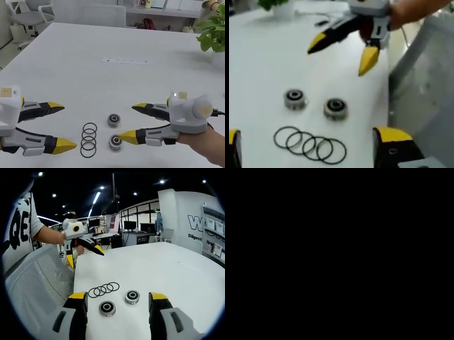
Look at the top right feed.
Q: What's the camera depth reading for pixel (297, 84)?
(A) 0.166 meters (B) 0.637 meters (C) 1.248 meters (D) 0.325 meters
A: D
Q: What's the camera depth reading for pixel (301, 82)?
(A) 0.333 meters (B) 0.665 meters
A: A
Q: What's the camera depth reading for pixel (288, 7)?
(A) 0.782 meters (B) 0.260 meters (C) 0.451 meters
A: A
